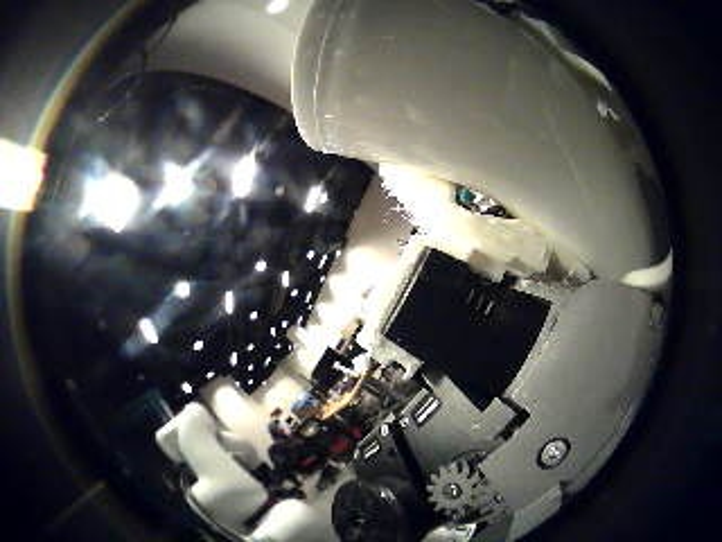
* **Euclidean distance the point at (368,245) to the point at (321,226) (feet):** 6.8
* **closer: the point at (247,281) or the point at (382,247):** point at (247,281)
* **closer to camera (the point at (292,335) vs the point at (278,134)):** point at (278,134)
* **the point at (368,245) depth estimate (feet):** 21.7
* **the point at (321,226) z distance from camera (feet):** 17.8
